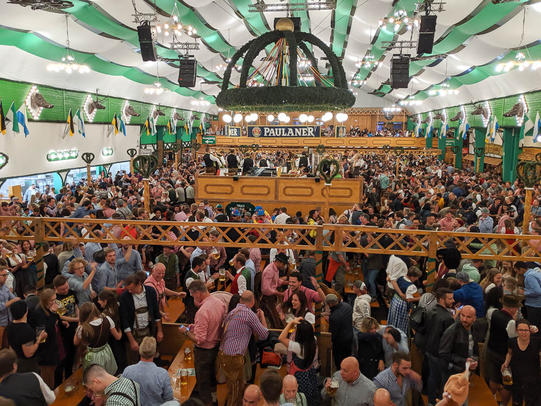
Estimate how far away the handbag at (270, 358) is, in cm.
481.2
